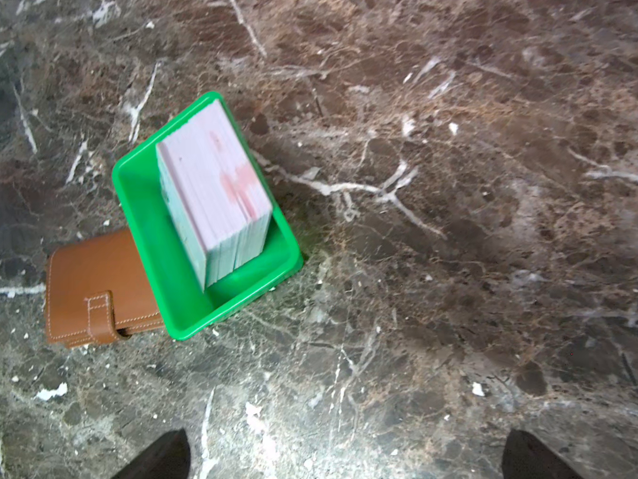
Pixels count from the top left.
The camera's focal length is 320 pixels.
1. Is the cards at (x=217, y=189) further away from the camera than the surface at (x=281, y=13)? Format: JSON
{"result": false}
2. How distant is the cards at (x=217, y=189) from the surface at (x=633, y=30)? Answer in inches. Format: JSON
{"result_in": 10.8}
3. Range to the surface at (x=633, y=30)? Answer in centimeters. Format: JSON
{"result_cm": 19.3}
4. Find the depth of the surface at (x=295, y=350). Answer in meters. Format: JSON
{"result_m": 0.214}
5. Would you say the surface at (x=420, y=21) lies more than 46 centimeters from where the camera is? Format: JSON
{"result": false}
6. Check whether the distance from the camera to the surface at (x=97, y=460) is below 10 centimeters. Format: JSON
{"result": false}
